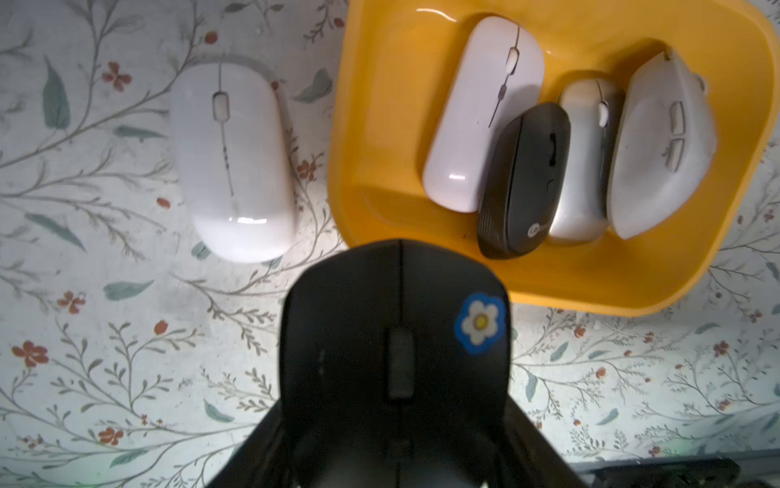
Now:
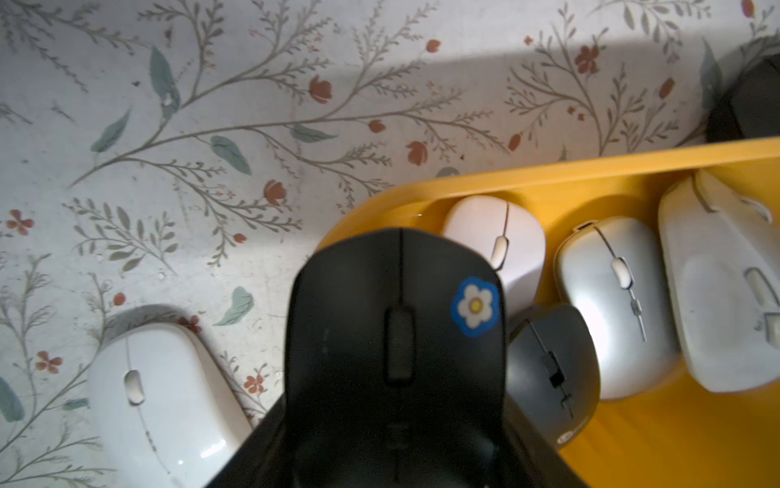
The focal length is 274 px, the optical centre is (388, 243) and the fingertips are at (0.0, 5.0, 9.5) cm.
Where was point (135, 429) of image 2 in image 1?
[215, 142]
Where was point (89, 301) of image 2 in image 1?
[181, 29]
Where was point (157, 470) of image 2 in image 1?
[224, 189]
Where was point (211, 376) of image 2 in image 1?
[283, 137]
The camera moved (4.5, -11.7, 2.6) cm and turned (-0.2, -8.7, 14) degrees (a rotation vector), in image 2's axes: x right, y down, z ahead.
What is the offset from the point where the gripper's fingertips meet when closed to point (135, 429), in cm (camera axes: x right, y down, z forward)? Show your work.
Match in image 1: (215, 142)
Lens distortion: small
Without the rotation = (215, 142) rotated by (0.2, 8.7, -14) degrees = (251, 186)
Disparity in y = 186 - 429 = -243 px
Pixels from centre = 186 - 243 = -57 px
Depth = (focal length · move down - pixels from centre · move ahead) / disparity = (274 · (-11.7) - (-57) · 2.6) / (-243) = (-3205.8 - (-148.2)) / (-243) = -3057.6 / (-243) = 12.6 cm
Right of the camera ≈ -11.7 cm
Down from the camera ≈ 8.0 cm
Offset = (right, down, depth) - fingertips = (-11.7, 8.0, 12.6) - (0.0, 5.0, 9.5) = (-11.7, 3.0, 3.1) cm
Between the fingers? no
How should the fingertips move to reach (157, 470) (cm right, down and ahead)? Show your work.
Match in image 1: (224, 189)
Lens distortion: small
Without the rotation = (224, 189) rotated by (0.2, 8.7, -14) degrees = (268, 226)
Disparity in y = 226 - 470 = -244 px
Pixels from centre = 226 - 243 = -17 px
Depth = (focal length · move down - pixels from centre · move ahead) / disparity = (274 · (-11.7) - (-17) · 2.6) / (-244) = (-3205.8 - (-44.2)) / (-244) = -3161.6 / (-244) = 13.0 cm
Right of the camera ≈ -11.1 cm
Down from the camera ≈ 10.1 cm
Offset = (right, down, depth) - fingertips = (-11.1, 10.1, 13.0) - (0.0, 5.0, 9.5) = (-11.1, 5.1, 3.5) cm
Between the fingers? no
